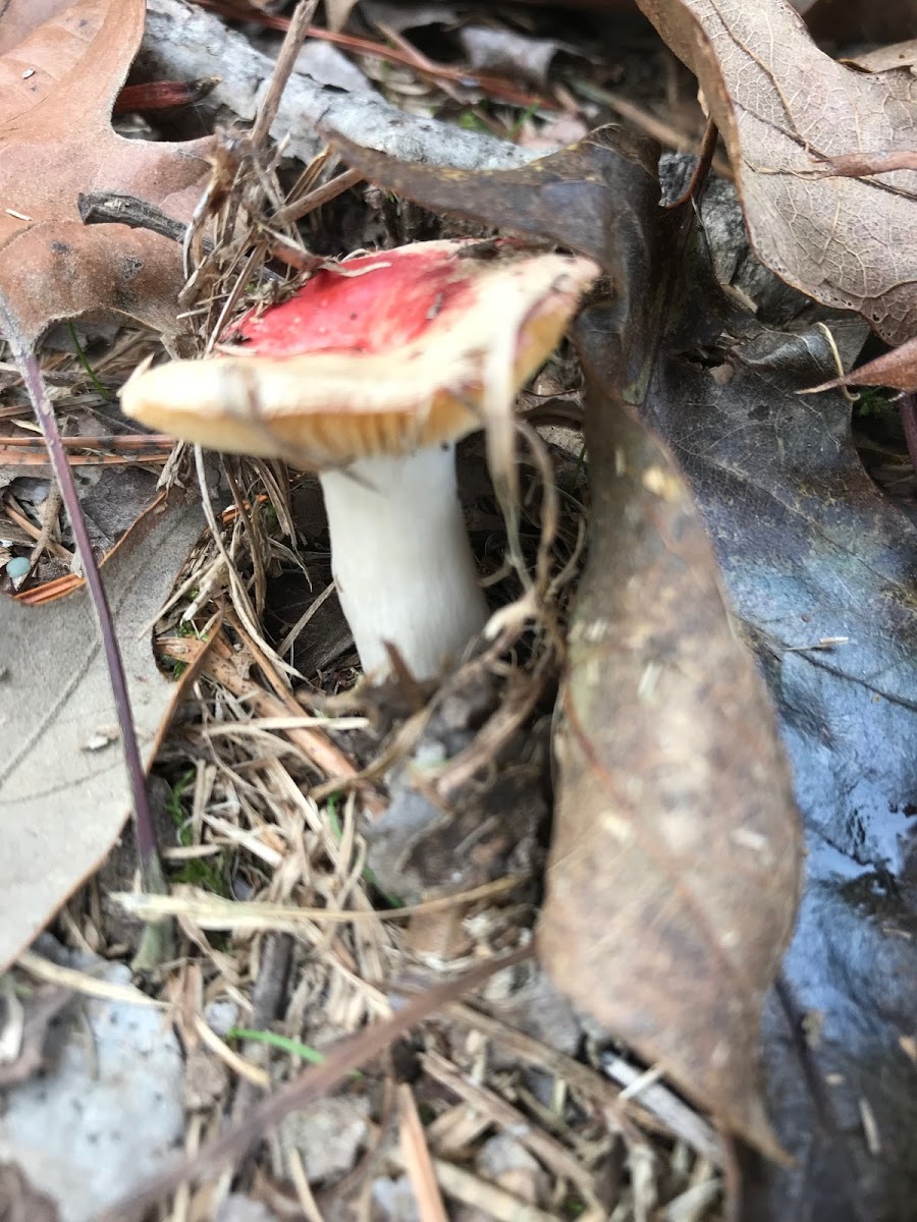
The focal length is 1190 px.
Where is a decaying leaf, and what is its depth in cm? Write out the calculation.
Position in the image: (649, 678)
Edges: (569, 151), (722, 1125)
Apparent size = sqrt((722 - 569)^2 + (1125 - 151)^2) = 986 px
Actual size ≈ 8.2 cm
Distance from the camera = focal length * actual size / apparent size = 1190 * 8.2 / 986 = 9.9 cm
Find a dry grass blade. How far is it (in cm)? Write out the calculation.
Position in the image: (283, 914)
Edges: (122, 906), (522, 881)
Apparent size = sqrt((522 - 122)^2 + (906 - 881)^2) = 401 px
Actual size ≈ 3.8 cm
Distance from the camera = focal length * actual size / apparent size = 1190 * 3.8 / 401 = 11.3 cm
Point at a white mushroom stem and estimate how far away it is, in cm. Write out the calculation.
Position in the image: (405, 560)
Edges: (383, 457), (427, 677)
Apparent size = sqrt((427 - 383)^2 + (677 - 457)^2) = 224 px
Actual size ≈ 2.3 cm
Distance from the camera = focal length * actual size / apparent size = 1190 * 2.3 / 224 = 12.2 cm
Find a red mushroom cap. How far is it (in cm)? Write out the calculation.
Position in the image: (371, 354)
Edges: (147, 424), (594, 277)
Apparent size = sqrt((594 - 147)^2 + (424 - 277)^2) = 471 px
Actual size ≈ 4.0 cm
Distance from the camera = focal length * actual size / apparent size = 1190 * 4.0 / 471 = 10.1 cm
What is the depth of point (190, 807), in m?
0.12
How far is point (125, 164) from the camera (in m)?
0.14
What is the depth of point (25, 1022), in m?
0.11
